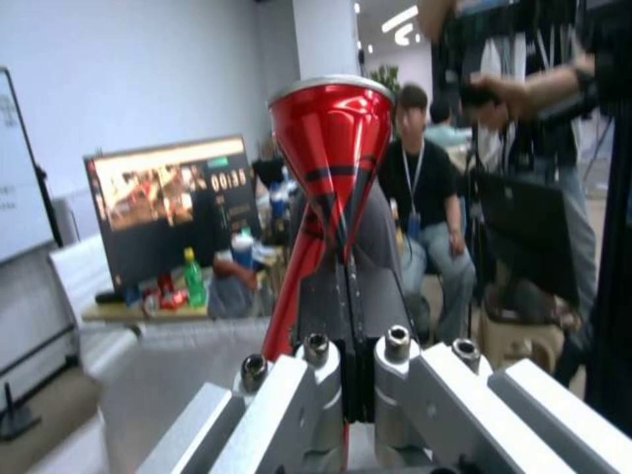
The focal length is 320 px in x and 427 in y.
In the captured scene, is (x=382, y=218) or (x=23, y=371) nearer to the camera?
(x=382, y=218)

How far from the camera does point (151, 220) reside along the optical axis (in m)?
1.15

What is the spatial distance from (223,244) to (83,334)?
744 mm

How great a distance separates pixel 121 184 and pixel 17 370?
6.345ft

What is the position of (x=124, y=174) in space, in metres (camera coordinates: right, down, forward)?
(-0.657, -0.168, 1.091)

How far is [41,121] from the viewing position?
86.80 inches

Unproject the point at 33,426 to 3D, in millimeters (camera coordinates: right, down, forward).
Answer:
(-1787, 885, 2011)

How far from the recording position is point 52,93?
2277 millimetres

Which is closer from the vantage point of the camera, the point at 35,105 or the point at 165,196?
the point at 165,196

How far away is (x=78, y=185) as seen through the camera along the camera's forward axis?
2.43m

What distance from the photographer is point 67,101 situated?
7.775ft

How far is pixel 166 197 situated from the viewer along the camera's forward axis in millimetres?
1185

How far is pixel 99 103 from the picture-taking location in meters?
2.60

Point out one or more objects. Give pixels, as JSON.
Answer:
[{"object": "can", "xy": [329, 151]}]

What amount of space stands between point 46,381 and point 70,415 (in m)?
0.49

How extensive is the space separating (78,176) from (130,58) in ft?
3.27

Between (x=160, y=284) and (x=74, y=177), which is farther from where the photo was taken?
(x=74, y=177)

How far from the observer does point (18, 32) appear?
209.2 cm
